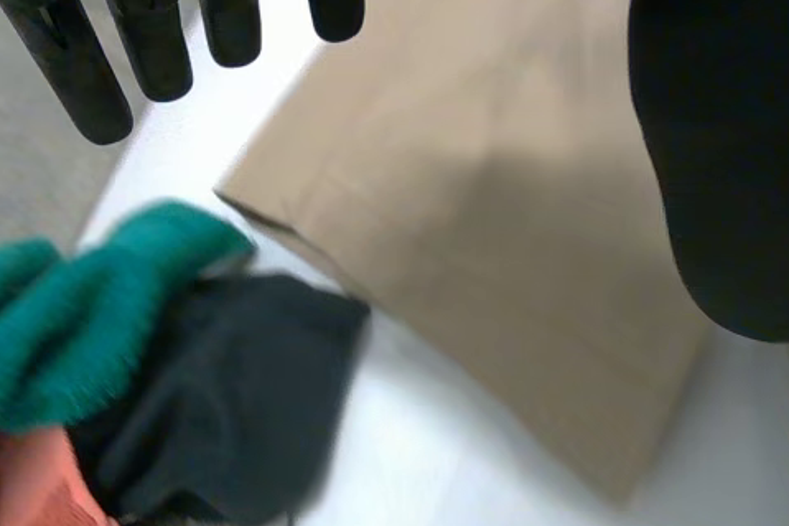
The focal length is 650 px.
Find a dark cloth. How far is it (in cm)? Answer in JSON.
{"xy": [238, 408], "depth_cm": 24.1}
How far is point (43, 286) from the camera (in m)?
0.269
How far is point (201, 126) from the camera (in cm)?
52.1
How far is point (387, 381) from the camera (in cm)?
24.9
